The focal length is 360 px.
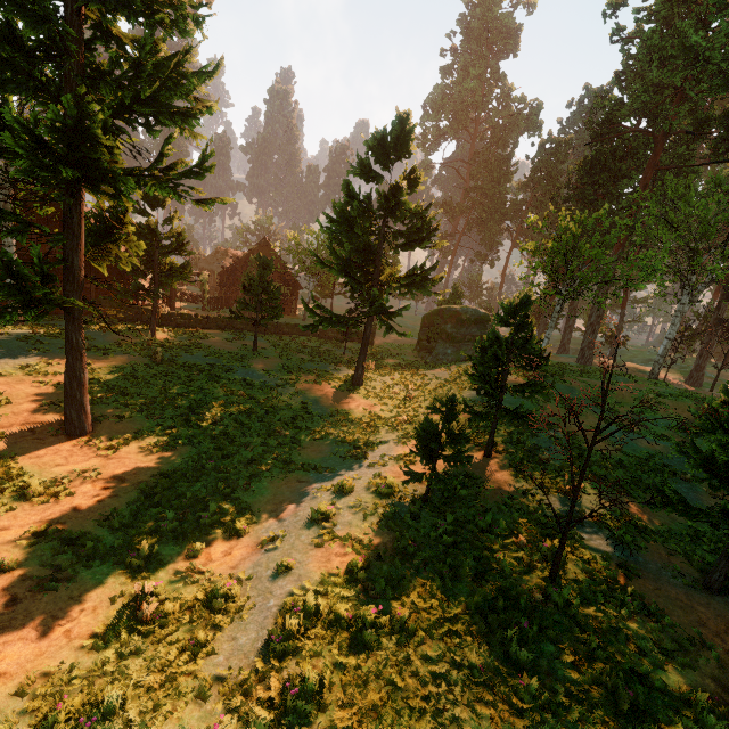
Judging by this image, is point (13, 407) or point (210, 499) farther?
point (13, 407)

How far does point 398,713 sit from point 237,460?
9747mm

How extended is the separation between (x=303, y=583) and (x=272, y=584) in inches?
26.8

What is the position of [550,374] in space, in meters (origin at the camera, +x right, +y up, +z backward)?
(12.34, -0.64, -24.16)

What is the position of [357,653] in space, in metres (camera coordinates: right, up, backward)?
(-0.13, -4.95, -6.25)

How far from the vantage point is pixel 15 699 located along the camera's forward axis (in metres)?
5.42

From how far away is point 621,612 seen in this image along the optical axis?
7328 mm

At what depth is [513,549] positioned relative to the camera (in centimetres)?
895

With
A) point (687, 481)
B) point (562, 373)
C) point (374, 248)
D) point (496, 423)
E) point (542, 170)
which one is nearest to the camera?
point (496, 423)

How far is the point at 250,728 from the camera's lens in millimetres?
5082

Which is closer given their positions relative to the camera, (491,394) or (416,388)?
(491,394)

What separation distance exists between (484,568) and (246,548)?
19.1ft

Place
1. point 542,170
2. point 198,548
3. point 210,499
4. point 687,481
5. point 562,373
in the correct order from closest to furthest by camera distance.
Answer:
point 198,548 < point 210,499 < point 687,481 < point 562,373 < point 542,170

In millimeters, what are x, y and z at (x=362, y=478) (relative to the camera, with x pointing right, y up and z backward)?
(-57, -3806, -12117)

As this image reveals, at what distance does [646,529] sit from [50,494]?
16854 mm

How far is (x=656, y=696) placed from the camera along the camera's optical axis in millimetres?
5957

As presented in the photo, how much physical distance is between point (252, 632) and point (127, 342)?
19.1 metres

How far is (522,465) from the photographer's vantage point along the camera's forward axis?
520 inches

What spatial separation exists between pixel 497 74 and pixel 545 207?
2091 centimetres

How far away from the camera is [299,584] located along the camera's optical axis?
7.68 metres

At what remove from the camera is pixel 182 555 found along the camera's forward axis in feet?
29.3

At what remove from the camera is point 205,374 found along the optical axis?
1892 cm

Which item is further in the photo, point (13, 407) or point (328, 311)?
point (328, 311)
